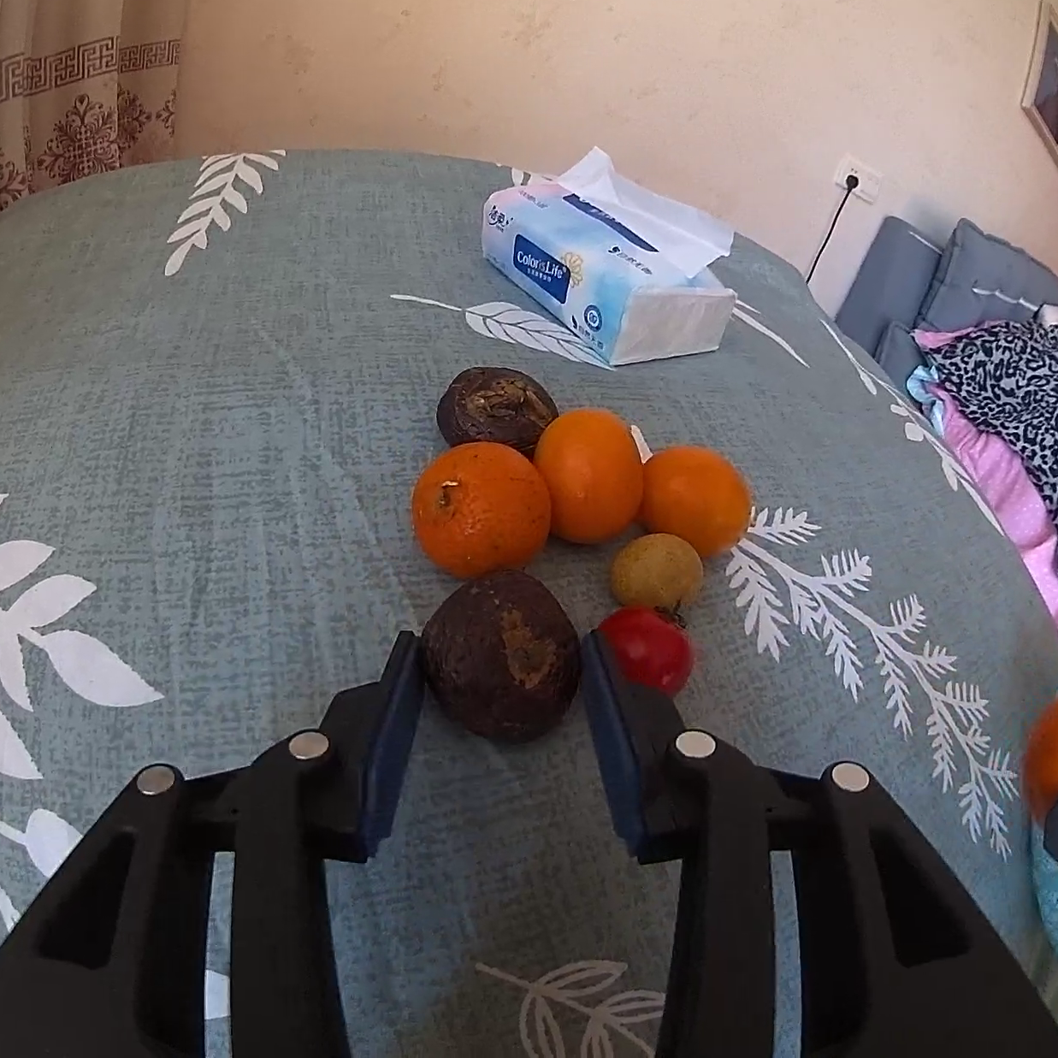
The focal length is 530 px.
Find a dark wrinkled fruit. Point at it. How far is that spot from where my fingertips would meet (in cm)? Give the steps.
Where the fingertips would meet: at (500, 648), depth ~ 13.1 cm
Dark wrinkled fruit: at (499, 647), depth ~ 11.3 cm
Ahead = object depth - fingertip depth = 11.3 - 13.1 = -1.8 cm
Right of the fingertips ~ 0.0 cm
Down from the fingertips ~ -0.5 cm
Total distance = sqrt(ahead**2 + right**2 + down**2) = sqrt((-1.8)**2 + 0.0**2 + (-0.5)**2) = 1.9 cm
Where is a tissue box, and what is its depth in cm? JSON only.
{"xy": [599, 275], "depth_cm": 22.1}
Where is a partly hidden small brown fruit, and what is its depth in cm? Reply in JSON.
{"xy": [657, 573], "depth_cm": 14.6}
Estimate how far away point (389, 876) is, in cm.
9.7
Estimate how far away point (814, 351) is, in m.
0.334
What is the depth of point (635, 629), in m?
0.129
